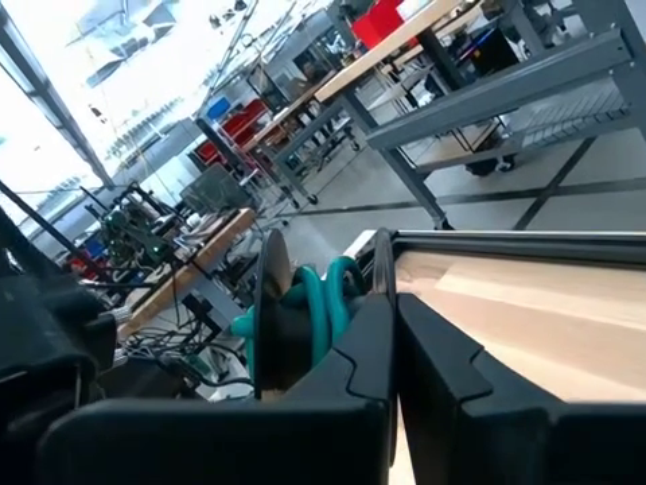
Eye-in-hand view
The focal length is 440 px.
### Is it the case that the spot at pixel (129, 47) lies farther from the camera than the spot at pixel (424, 221)?
yes

### How far away does the spot at pixel (483, 97) sit from the point where this was shot?
1.3 metres

### The spot at pixel (65, 196) is how far from the camera?
4.4 metres

### Work out how far the spot at pixel (462, 190) is from the camera's viewpoint.
2.6 metres

### Along the viewing direction, how far away is the spot at pixel (197, 125)?
5.0 metres

